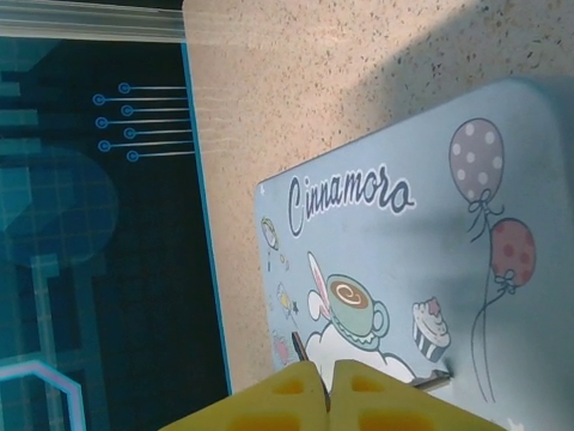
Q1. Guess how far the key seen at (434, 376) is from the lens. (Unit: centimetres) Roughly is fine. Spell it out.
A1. Eleven centimetres

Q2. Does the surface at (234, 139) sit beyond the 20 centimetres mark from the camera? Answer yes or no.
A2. Yes

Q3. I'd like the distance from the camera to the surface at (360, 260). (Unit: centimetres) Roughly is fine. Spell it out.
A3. Fourteen centimetres

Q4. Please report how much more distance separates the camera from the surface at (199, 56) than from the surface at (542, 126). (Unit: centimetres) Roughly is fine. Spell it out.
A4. Fifty-eight centimetres

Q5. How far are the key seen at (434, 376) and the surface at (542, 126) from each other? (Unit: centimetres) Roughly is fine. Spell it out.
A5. Six centimetres

